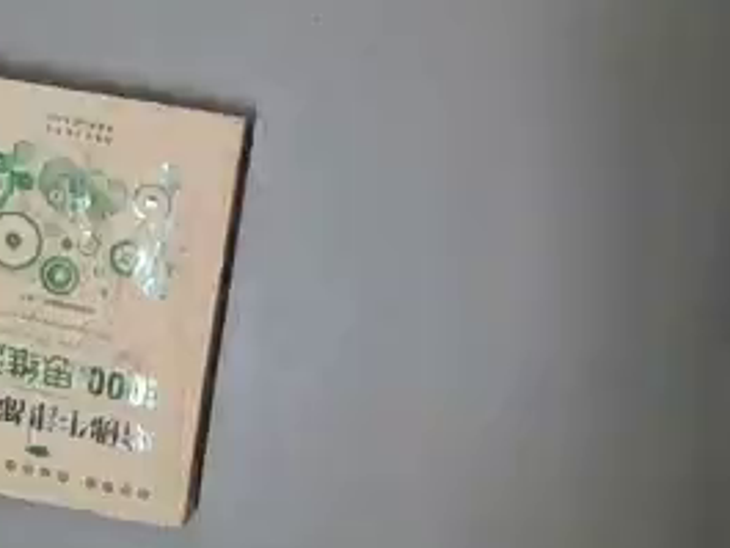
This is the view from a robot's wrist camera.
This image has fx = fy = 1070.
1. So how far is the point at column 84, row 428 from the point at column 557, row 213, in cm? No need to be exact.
Roughly 28 centimetres
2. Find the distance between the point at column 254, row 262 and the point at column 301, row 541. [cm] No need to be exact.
Roughly 16 centimetres
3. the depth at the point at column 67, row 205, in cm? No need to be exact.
Roughly 56 centimetres
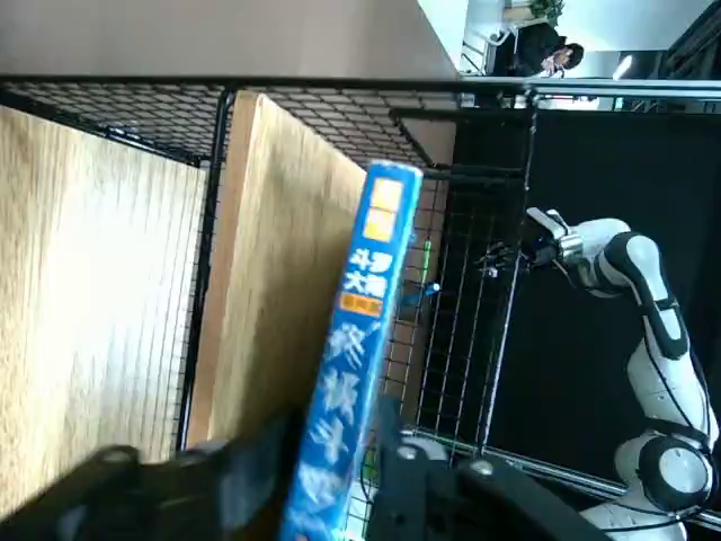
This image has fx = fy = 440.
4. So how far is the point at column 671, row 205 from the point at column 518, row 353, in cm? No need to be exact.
Roughly 56 centimetres
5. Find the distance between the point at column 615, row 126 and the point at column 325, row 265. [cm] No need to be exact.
Roughly 127 centimetres
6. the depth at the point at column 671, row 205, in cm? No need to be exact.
Roughly 115 centimetres
